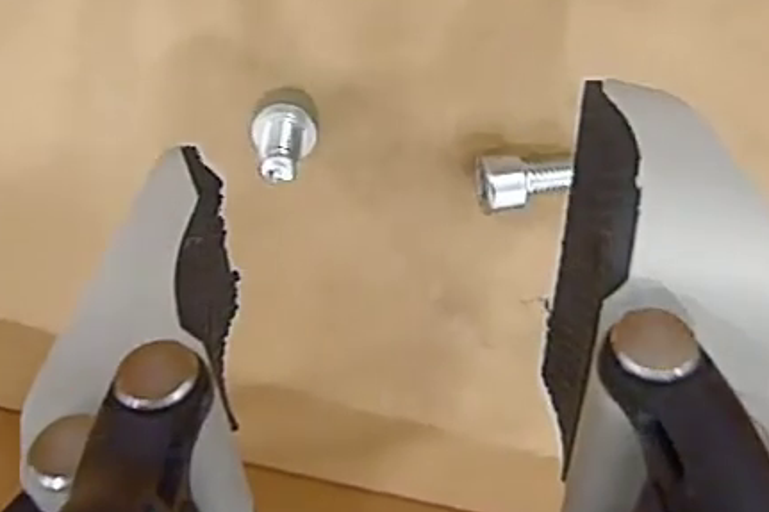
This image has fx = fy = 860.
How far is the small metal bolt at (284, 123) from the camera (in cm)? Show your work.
Physical span ≈ 1.8 cm
Endpoints: (284, 90), (284, 182)
Span in the image = 182 − 90 = 92 px
Distance from the camera = focal length × physical span ÷ span in the image = 860 × 1.8 ÷ 92 = 16.8 cm
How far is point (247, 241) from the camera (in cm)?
18.0
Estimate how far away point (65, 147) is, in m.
0.167
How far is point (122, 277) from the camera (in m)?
0.103
